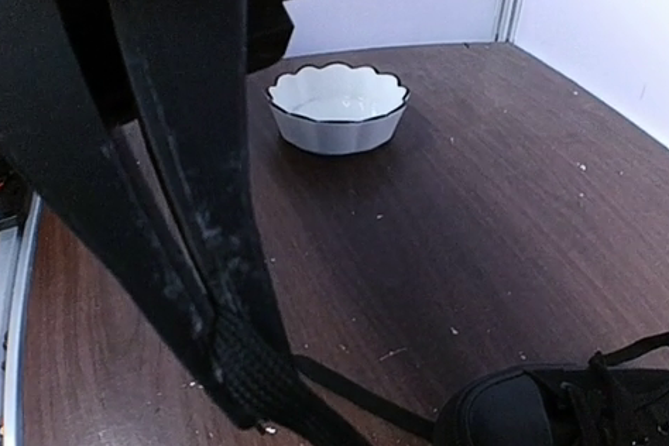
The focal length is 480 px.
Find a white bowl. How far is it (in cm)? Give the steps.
Location: (338, 109)
Endpoints: (271, 108), (404, 108)
Span in pixels = 404 - 271 = 133 px
Actual span ≈ 12.3 cm
Distance from the camera = focal length · actual span / span in pixels = 480 · 12.3 / 133 = 44.4 cm
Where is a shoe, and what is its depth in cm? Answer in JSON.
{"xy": [551, 441], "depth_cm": 20.8}
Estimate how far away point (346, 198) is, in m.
0.398
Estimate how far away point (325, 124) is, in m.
0.404
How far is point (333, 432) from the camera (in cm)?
7.7
